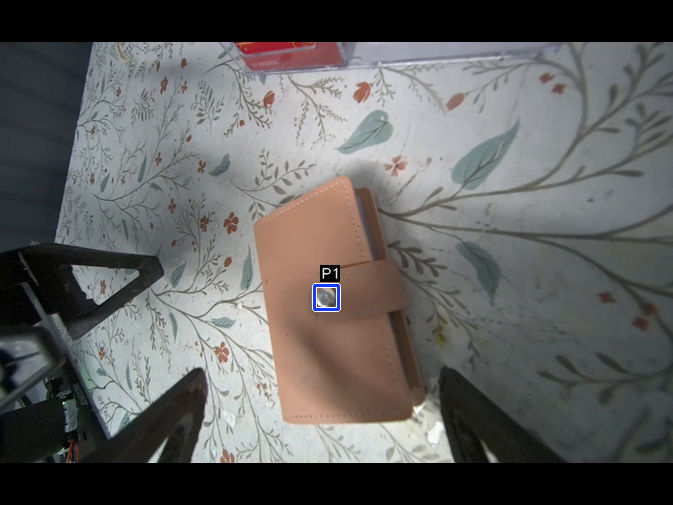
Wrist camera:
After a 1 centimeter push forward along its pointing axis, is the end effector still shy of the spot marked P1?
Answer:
yes
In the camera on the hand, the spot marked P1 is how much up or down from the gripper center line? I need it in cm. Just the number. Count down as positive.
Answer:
-1.9
